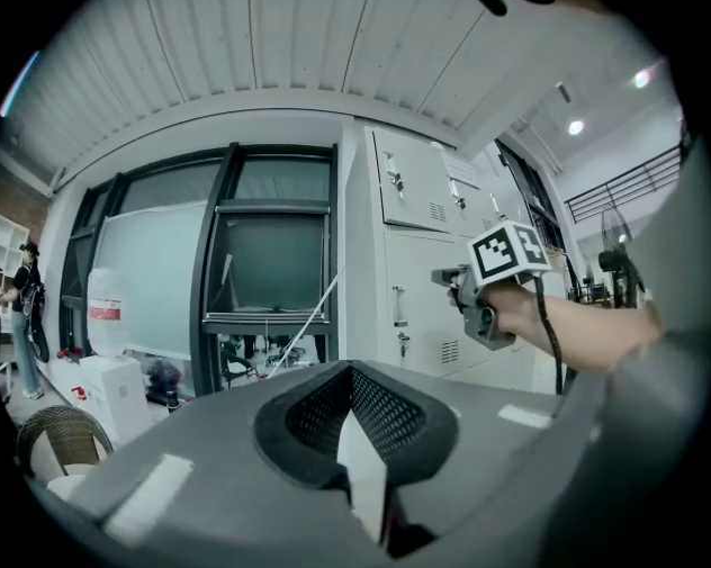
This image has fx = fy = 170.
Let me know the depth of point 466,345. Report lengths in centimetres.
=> 47.3 centimetres
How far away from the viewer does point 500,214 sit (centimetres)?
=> 63.4 centimetres
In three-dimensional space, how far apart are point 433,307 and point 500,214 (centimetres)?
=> 63.9 centimetres
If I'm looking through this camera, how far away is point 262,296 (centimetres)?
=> 112.0 centimetres
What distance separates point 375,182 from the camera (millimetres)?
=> 471 millimetres
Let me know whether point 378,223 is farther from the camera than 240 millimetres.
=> Yes
